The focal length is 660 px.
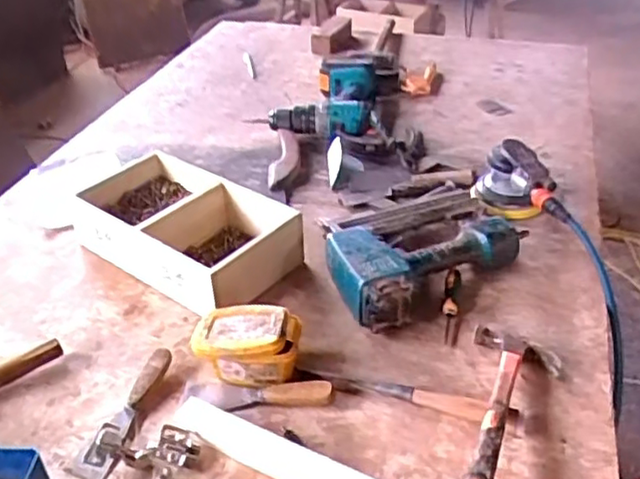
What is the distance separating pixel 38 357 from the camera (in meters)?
0.782

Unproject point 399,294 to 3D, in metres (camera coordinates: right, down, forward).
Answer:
(0.094, 0.065, 0.790)

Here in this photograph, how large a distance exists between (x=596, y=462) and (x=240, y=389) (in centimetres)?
37.9

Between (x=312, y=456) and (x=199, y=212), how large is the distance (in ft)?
1.403

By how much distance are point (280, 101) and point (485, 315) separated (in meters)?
0.773

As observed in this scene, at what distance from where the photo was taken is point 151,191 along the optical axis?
103.3 cm

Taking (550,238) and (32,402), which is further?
(550,238)

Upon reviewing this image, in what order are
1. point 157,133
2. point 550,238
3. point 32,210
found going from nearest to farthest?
point 550,238
point 32,210
point 157,133

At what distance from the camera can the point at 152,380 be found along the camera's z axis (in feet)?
2.477

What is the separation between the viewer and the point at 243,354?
718mm

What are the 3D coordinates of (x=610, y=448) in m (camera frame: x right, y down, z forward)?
(0.294, 0.212, 0.673)

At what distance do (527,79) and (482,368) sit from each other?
2.936 feet

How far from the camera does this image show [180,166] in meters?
1.046

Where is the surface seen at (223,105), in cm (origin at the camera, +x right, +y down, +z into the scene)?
(-20.4, -28.3, 139.9)

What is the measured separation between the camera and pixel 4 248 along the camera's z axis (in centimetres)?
100.6

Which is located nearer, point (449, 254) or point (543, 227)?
point (449, 254)

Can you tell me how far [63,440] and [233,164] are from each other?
24.58 inches

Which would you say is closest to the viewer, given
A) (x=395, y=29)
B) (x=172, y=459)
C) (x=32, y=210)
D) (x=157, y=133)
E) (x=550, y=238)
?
(x=172, y=459)

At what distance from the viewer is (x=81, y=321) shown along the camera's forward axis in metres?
0.863

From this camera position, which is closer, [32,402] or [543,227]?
[32,402]

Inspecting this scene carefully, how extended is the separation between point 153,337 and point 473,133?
73.3 cm

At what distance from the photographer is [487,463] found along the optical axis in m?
0.599

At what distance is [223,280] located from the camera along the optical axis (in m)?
0.811
